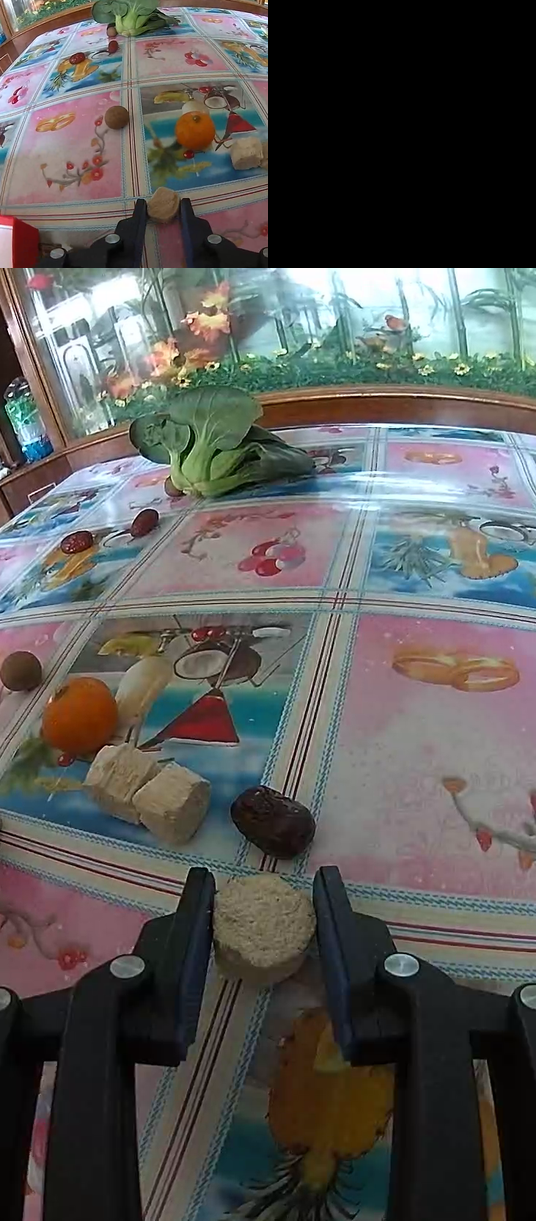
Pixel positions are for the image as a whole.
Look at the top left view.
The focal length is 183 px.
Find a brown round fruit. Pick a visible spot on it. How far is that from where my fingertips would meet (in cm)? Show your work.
Where the fingertips would meet: at (161, 206), depth ≈ 13.1 cm
Brown round fruit: at (116, 117), depth ≈ 15.5 cm
Ahead = object depth − fingertip depth = 15.5 − 13.1 = 2.4 cm
Right of the fingertips ≈ -4.0 cm
Down from the fingertips ≈ -7.2 cm
Straight-line distance = √(ahead² + right² + down²) = √(2.4² + (-4.0)² + (-7.2)²) = 8.6 cm
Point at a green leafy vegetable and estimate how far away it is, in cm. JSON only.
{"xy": [131, 14], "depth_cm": 25.1}
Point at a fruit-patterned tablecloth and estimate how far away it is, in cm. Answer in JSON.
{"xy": [69, 153], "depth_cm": 15.5}
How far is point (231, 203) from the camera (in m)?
0.128
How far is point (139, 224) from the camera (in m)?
0.094
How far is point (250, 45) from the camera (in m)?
0.278
